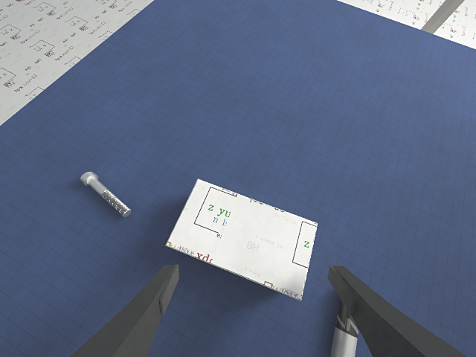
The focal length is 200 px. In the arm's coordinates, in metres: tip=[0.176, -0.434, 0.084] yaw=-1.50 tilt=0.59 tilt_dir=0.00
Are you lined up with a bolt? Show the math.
Bolt: at (105, 193)
Spot straight below the gripper: (251, 269)
Gap right in the picture: about -0.123 m
Gap up in the picture: about 0.059 m
Picture right, in the arm's axes = (cos(yaw), sin(yaw)) = (cos(-1.50), sin(-1.50)) = (0.071, -0.997)
Picture up, in the arm's axes = (-sin(yaw), cos(yaw)) = (0.997, 0.071)
Move = gap right * picture right + gap up * picture up = -0.123 * (0.071, -0.997) + 0.059 * (0.997, 0.071) = (0.050, 0.127) m
Goal = tip + move = (0.176, -0.434) + (0.050, 0.127) = (0.226, -0.307) m
Length of the move = sqrt(0.050^2 + 0.127^2) = 0.136 m
Lined up (within 0.02 m)? 0.136 >= 0.02, so no
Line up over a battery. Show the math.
Battery: at (344, 335)
Spot straight below the gripper: (251, 269)
Gap right in the picture: about 0.067 m
Gap up in the picture: about -0.044 m
Picture right, in the arm's axes = (cos(yaw), sin(yaw)) = (cos(-1.50), sin(-1.50)) = (0.071, -0.997)
Picture up, in the arm's axes = (-sin(yaw), cos(yaw)) = (0.997, 0.071)
Move = gap right * picture right + gap up * picture up = 0.067 * (0.071, -0.997) + (-0.044) * (0.997, 0.071) = (-0.039, -0.070) m
Goal = tip + move = (0.176, -0.434) + (-0.039, -0.070) = (0.137, -0.504) m
Length of the move = sqrt((-0.039)^2 + (-0.070)^2) = 0.080 m
Lined up already (within 0.02 m)? 0.080 >= 0.02, so no
